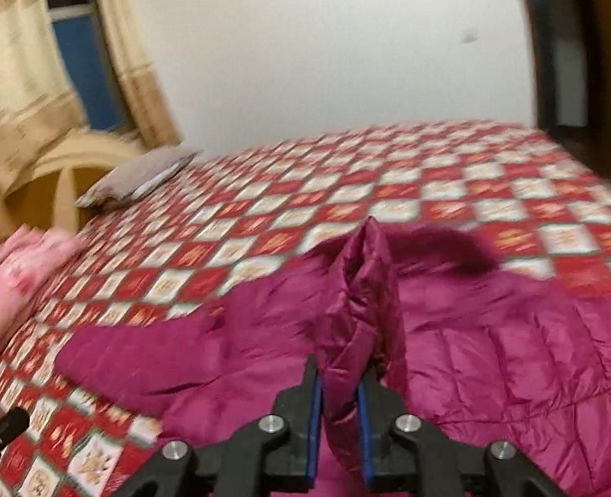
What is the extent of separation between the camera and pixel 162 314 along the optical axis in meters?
0.439

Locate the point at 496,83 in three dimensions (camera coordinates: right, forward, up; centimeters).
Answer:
(115.6, 152.4, 109.7)

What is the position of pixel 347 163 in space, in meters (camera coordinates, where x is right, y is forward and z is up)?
(0.106, 0.801, 0.223)

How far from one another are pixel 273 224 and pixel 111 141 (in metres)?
1.424

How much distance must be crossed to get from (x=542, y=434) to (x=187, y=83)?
239.9 centimetres

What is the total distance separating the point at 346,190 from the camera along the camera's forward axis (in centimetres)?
63.8

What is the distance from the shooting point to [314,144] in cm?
108.9

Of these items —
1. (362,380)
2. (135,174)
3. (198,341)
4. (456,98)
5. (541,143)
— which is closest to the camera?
(362,380)

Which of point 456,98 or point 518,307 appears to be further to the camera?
point 456,98

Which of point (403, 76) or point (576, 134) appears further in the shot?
point (576, 134)

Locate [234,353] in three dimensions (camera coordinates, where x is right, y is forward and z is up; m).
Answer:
(-0.072, 0.294, -0.102)

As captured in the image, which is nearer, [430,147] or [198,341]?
[198,341]

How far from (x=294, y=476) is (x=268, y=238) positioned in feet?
1.613

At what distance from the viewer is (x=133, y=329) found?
0.406 m

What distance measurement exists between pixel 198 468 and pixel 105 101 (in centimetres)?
203.7

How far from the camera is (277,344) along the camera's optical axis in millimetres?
296

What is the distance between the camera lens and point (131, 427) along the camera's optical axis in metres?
0.266

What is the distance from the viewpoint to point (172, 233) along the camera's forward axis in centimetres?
70.4

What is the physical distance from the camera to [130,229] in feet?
2.859

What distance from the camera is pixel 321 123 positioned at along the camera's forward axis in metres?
1.930

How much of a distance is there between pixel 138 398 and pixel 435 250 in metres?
0.370

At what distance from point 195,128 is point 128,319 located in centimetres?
192.0

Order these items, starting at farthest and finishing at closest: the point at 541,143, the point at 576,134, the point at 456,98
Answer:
the point at 576,134, the point at 456,98, the point at 541,143
